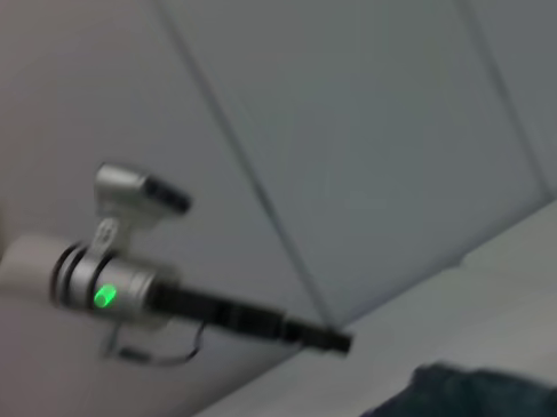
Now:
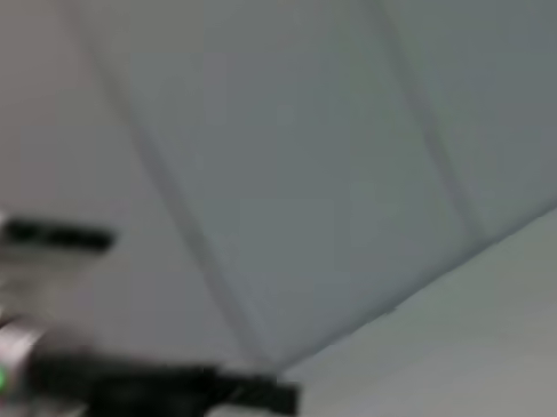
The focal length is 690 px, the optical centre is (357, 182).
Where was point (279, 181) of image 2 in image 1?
[334, 142]
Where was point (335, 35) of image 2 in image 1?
out of view
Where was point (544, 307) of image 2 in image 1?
out of view
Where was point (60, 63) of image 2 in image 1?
[117, 35]
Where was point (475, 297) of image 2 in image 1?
[532, 254]
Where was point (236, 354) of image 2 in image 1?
[298, 311]
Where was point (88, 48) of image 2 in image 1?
[143, 19]
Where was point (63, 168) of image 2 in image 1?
[127, 137]
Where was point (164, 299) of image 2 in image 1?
[227, 260]
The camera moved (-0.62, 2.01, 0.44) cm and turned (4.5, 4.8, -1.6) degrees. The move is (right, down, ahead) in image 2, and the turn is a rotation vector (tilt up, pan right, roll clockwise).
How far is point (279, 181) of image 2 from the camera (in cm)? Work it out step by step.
Same point in image 1: (334, 142)
Lens distortion: small
Corrected for the turn = (334, 142) rotated by (-4.5, -4.8, 1.6) degrees = (276, 195)
Parallax in y = 195 - 181 = 14 px
Pixels from centre = 195 - 182 = 13 px
Depth = (focal length · move down - pixels from centre · move ahead) / parallax = (690 · 2.01 - 13 · 0.44) / 14 = (1386.9 - 5.72) / 14 = 1381.18 / 14 = 98.7 cm
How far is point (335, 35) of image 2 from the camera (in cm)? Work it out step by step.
Same point in image 1: out of view, so can't triangulate
Depth ≈ 100.4 cm
